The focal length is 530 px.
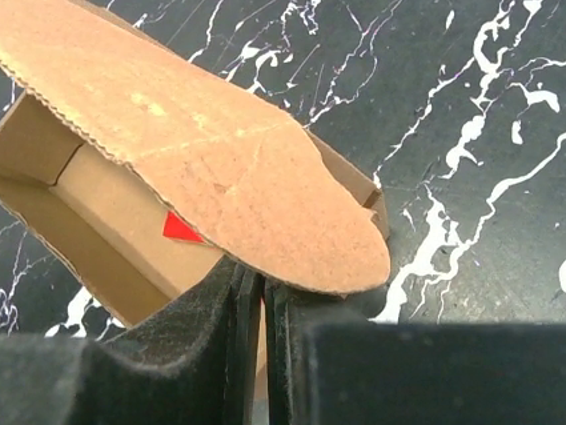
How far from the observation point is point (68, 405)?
0.109ft

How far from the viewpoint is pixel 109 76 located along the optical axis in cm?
11.1

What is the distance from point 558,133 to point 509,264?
64 mm

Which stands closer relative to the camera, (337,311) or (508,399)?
(508,399)

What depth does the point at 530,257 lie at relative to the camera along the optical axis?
22.4cm

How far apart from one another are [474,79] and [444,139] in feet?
0.11

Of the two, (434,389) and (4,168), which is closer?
(434,389)

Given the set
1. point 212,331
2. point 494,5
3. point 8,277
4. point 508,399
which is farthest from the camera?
point 8,277

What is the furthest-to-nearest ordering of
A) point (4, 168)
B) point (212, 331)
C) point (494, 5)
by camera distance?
point (4, 168) → point (494, 5) → point (212, 331)

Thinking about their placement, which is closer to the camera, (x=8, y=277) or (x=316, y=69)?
(x=316, y=69)

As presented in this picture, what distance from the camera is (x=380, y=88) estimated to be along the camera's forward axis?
0.860 ft

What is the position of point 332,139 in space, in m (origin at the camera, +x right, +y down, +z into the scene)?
(0.025, -0.037, 0.263)

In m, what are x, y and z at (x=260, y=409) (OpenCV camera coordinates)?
(-0.010, 0.090, 0.244)

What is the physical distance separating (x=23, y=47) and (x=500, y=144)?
203 mm

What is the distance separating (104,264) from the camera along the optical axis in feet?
0.88

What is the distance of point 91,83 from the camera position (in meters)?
0.10

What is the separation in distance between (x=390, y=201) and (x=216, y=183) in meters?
0.16

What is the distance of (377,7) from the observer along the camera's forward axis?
273mm

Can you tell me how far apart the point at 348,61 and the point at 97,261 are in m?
0.16

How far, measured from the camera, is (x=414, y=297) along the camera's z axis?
9.22 inches

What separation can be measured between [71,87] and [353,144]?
17.7 cm

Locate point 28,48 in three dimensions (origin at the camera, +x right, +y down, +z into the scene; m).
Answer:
(-0.052, -0.034, 0.106)

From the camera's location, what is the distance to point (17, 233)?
0.31 meters
